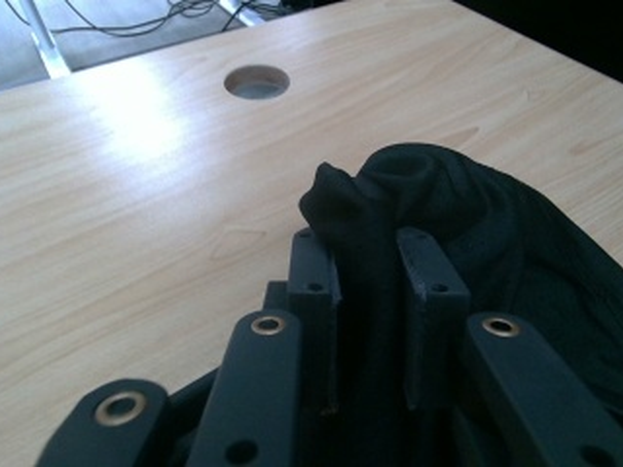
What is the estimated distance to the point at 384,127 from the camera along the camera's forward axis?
288mm

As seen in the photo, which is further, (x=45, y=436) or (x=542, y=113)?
(x=542, y=113)

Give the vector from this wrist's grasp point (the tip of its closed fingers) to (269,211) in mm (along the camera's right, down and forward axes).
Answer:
(-36, -20, 123)

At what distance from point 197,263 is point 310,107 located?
0.149 m

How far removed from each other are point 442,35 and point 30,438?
15.98 inches

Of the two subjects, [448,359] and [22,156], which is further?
[22,156]

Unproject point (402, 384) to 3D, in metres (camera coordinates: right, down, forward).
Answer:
(0.018, 0.030, 0.084)

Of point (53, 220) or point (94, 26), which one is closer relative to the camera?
point (53, 220)

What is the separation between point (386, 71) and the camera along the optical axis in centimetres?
33.8

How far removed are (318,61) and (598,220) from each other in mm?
234

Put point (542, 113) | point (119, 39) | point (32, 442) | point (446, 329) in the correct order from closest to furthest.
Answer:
point (446, 329)
point (32, 442)
point (542, 113)
point (119, 39)

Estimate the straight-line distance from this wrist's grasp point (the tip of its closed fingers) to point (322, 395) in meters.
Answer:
0.043

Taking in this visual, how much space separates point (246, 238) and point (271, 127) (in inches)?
3.83

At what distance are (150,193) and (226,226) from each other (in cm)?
5.2

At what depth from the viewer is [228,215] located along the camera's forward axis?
0.234 meters

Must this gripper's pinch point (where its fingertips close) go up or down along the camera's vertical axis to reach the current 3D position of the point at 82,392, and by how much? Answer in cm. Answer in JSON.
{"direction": "down", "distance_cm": 5.6}

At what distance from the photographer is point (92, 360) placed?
17.9 centimetres

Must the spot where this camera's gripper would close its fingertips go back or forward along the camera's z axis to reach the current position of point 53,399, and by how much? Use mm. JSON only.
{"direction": "forward", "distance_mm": 55}

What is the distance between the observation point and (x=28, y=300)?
0.197 meters

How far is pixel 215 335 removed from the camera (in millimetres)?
187

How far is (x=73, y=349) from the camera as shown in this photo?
0.182m

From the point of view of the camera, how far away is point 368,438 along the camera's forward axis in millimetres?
82

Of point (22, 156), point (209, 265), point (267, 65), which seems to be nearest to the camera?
point (209, 265)

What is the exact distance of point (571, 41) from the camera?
2.964 ft

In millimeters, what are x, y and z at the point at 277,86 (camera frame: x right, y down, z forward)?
(-26, -113, 325)

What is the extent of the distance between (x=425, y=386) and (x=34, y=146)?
0.936 feet

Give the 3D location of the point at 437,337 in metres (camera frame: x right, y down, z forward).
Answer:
(0.023, 0.019, 0.076)
